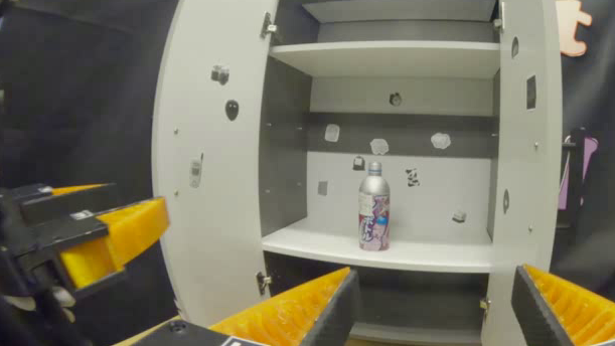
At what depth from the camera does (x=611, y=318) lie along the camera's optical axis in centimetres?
6.1

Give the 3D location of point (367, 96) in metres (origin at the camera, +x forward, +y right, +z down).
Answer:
(0.826, 0.155, -0.232)

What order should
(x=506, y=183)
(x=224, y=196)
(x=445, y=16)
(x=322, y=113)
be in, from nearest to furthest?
1. (x=506, y=183)
2. (x=224, y=196)
3. (x=445, y=16)
4. (x=322, y=113)

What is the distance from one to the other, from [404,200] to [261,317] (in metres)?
0.753

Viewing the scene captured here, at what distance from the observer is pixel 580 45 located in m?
0.718

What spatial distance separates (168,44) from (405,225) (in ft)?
2.363

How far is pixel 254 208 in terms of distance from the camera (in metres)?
0.638

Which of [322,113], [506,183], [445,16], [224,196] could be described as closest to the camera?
[506,183]

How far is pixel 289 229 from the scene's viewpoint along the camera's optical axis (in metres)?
0.765

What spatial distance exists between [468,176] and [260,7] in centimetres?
66.1

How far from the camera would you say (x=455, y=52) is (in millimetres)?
518

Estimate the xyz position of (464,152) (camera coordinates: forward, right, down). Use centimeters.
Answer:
(73.4, 38.9, -5.7)

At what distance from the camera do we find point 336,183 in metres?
0.881

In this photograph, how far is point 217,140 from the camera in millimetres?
522

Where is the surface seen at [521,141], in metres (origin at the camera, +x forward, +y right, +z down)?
(0.318, 0.250, -0.041)

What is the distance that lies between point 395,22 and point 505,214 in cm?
65.3

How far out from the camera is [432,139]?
76.7 centimetres

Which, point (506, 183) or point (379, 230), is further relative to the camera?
point (379, 230)

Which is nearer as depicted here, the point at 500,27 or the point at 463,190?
the point at 500,27

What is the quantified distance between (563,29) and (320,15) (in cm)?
84.1

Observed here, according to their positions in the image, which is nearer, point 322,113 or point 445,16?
point 445,16

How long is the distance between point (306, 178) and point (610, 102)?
103.4 centimetres

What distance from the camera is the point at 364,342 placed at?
737mm
